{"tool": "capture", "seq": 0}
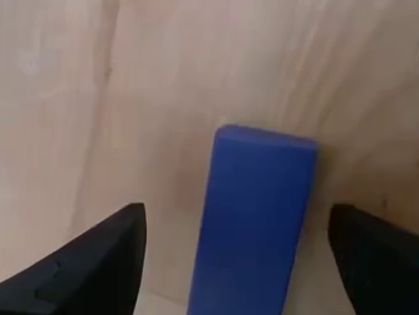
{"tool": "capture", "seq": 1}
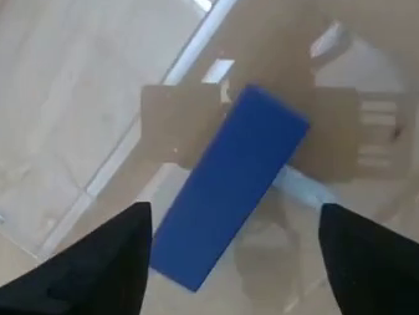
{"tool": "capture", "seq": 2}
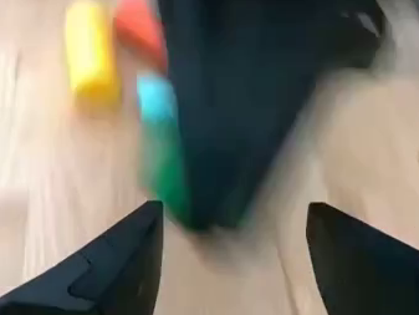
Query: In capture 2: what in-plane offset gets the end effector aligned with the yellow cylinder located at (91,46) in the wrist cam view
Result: 7.7 cm to the left / 3.4 cm up.
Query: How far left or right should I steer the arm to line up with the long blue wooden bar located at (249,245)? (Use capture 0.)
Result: 0.2 cm to the right.
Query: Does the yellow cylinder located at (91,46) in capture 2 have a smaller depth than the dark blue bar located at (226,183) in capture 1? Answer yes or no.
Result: No.
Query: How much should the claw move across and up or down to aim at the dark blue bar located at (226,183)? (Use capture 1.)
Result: 0.1 cm to the left / 0.2 cm up.
